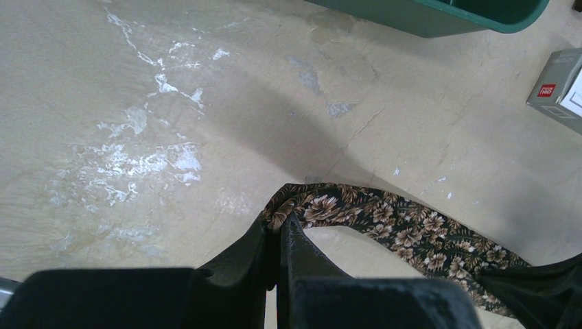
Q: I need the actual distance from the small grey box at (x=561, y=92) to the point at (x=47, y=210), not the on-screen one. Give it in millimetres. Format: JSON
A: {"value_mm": 455}
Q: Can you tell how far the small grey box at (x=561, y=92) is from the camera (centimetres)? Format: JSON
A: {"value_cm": 27.0}
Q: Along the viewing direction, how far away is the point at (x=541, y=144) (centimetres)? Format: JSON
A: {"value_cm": 31.7}
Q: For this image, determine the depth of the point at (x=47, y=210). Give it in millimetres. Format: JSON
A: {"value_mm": 229}
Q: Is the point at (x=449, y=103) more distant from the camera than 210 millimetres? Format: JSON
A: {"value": true}
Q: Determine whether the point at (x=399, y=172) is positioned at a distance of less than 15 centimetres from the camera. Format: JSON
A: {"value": false}
